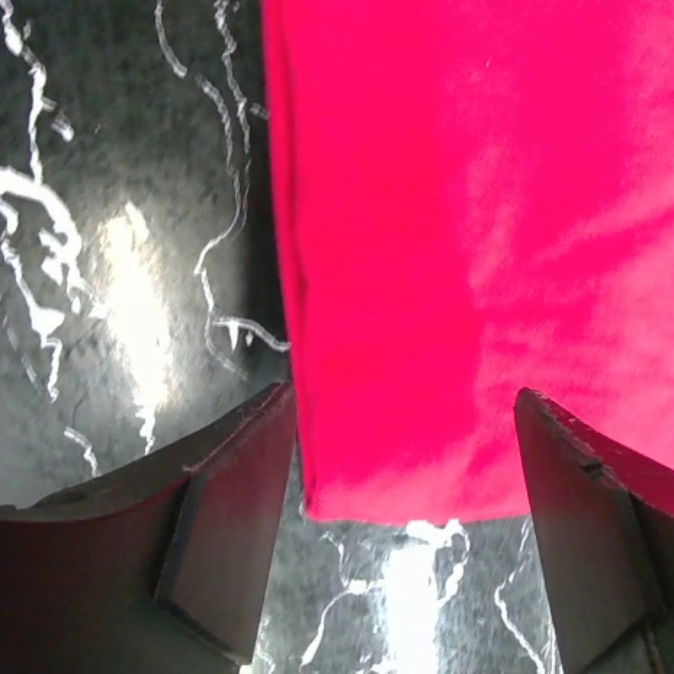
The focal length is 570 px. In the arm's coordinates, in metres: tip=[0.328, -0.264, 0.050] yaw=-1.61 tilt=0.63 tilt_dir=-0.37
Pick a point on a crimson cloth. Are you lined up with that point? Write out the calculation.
Crimson cloth: at (583, 191)
Spot straight below the gripper: (385, 368)
Gap right in the image: about 0.058 m
Gap up in the image: about 0.053 m
Image right, in the arm's axes = (cos(yaw), sin(yaw)) = (cos(-1.61), sin(-1.61)) = (-0.039, -0.999)
Image up, in the arm's axes = (-sin(yaw), cos(yaw)) = (0.999, -0.039)
Move = gap right * image right + gap up * image up = 0.058 * (-0.039, -0.999) + 0.053 * (0.999, -0.039) = (0.051, -0.060) m
Target = tip + move = (0.328, -0.264) + (0.051, -0.060) = (0.379, -0.324) m
Distance to move = sqrt(0.051^2 + (-0.060)^2) = 0.079 m
Lined up (within 0.02 m)? 0.079 >= 0.02, so no
